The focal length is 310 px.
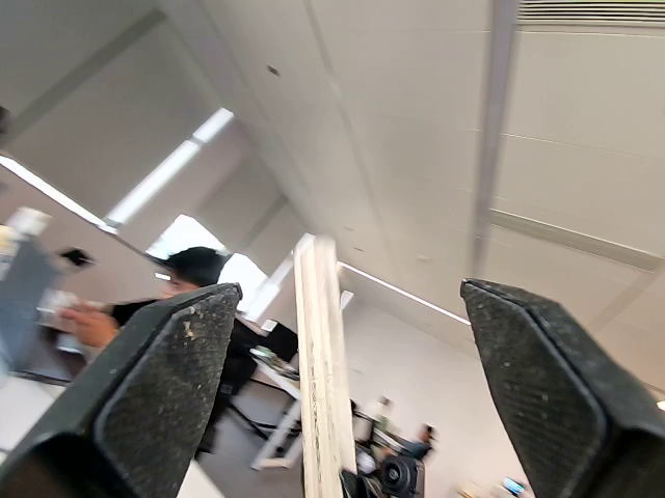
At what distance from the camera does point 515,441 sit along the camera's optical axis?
72 mm

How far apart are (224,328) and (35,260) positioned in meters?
0.92

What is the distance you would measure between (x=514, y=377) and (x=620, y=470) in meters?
0.02

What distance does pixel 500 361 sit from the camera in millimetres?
76

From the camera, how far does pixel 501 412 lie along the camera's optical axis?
0.255ft

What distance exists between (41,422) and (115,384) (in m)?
0.01

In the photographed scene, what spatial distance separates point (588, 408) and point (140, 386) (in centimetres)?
7.6

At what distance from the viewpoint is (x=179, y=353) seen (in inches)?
2.64

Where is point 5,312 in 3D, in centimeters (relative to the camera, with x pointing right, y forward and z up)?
(-78.0, 72.0, -10.0)

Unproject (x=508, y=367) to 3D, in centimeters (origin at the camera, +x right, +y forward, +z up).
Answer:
(3.8, 7.3, -2.3)

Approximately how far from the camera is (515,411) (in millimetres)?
70

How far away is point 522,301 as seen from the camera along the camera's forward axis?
2.80 inches

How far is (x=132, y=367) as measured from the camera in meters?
0.06

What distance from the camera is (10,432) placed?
50.5 centimetres

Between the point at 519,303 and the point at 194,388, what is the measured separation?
7.6cm

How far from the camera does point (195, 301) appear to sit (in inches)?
3.04

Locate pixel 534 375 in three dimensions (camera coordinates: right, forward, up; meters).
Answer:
(0.039, 0.065, -0.022)
